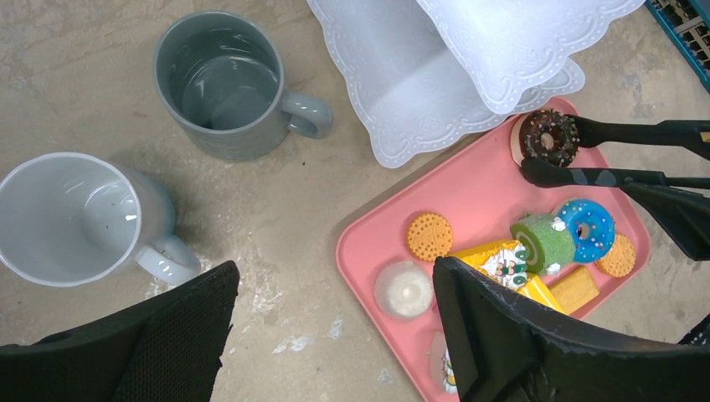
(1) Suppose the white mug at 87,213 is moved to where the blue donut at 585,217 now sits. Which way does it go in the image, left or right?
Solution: Right.
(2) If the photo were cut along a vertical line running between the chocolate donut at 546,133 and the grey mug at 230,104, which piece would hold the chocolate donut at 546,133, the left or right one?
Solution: Right.
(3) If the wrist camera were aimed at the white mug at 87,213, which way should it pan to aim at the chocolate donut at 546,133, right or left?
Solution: Right.
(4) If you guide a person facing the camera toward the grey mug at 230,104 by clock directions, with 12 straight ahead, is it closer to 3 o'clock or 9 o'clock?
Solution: 3 o'clock.
